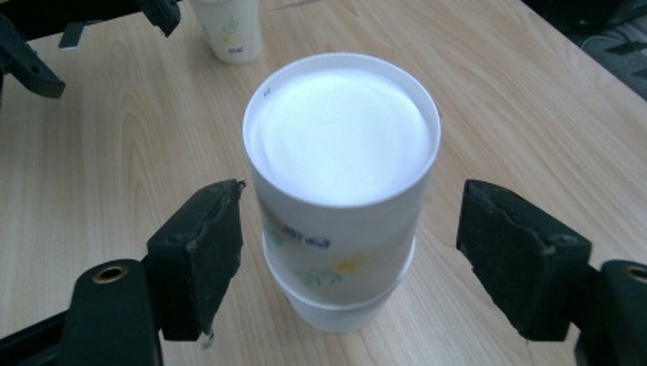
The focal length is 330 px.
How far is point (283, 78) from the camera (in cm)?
10.5
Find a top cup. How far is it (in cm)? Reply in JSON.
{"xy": [339, 176], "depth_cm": 9.2}
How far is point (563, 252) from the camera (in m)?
0.066
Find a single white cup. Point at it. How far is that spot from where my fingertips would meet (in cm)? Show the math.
Where the fingertips would meet: pixel (349, 202), depth ≈ 11.2 cm
Single white cup: pixel (228, 29), depth ≈ 32.1 cm
Forward = object depth - fingertip depth = 32.1 - 11.2 = 20.9 cm
Right of the fingertips ≈ -10.1 cm
Down from the fingertips ≈ -15.5 cm
Distance = √(forward² + right² + down²) = √(20.9² + (-10.1)² + (-15.5)²) = 27.9 cm
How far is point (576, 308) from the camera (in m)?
0.069
